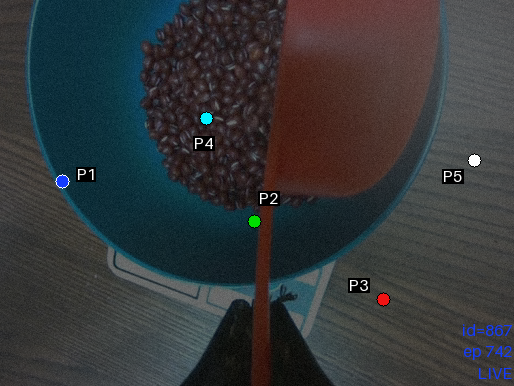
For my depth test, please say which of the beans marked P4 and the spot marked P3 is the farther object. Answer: spot marked P3
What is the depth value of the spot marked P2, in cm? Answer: 18.6
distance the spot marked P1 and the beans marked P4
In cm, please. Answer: 7.3
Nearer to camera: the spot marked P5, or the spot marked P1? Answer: spot marked P1
